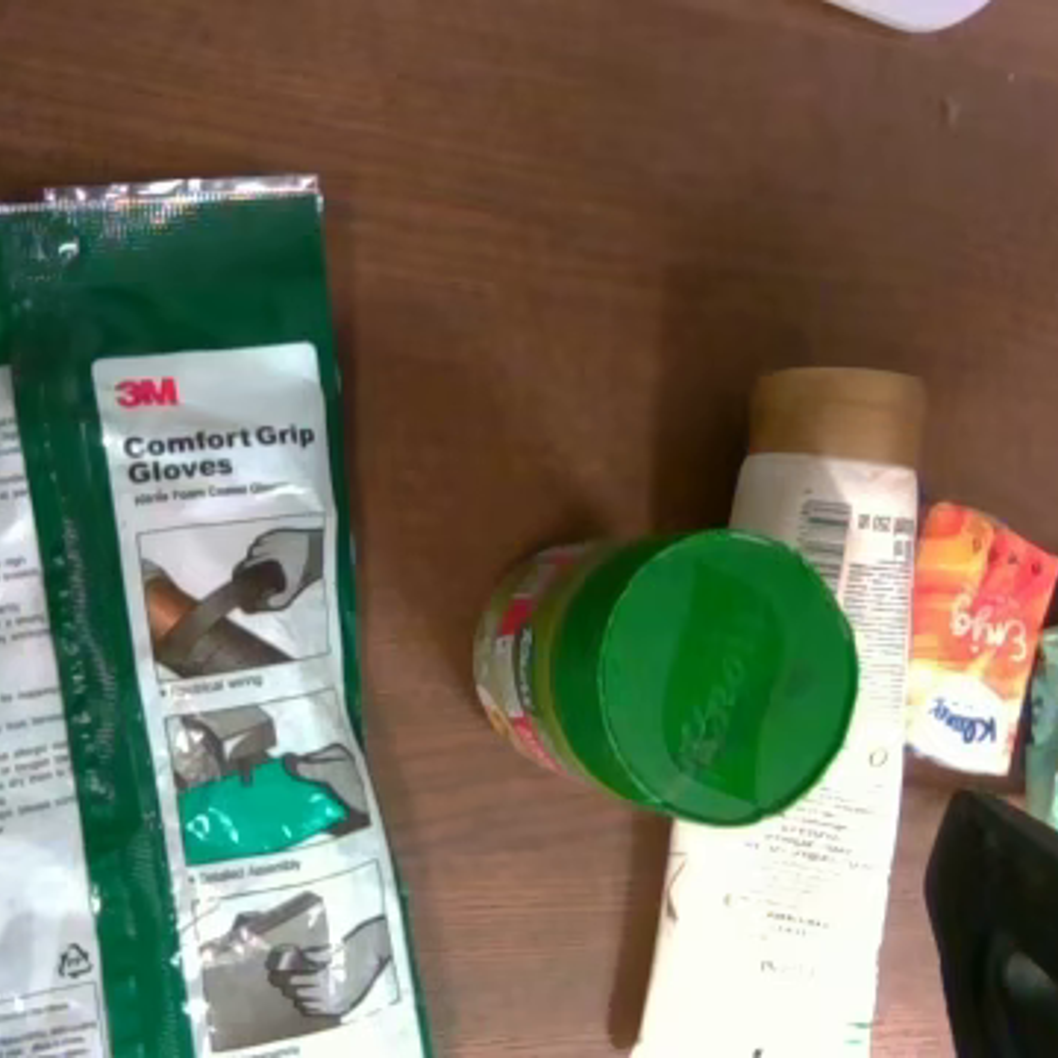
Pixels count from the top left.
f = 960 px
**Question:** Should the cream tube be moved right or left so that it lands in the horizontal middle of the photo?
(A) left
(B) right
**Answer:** (A)

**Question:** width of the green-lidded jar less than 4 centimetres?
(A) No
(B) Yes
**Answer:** (A)

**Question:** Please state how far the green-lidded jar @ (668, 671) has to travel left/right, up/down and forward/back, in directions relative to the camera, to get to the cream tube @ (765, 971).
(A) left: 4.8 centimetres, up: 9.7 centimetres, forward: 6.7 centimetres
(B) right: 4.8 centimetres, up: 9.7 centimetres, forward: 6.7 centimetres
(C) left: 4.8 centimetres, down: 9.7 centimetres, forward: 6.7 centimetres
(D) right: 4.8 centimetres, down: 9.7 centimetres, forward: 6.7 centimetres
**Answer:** (D)

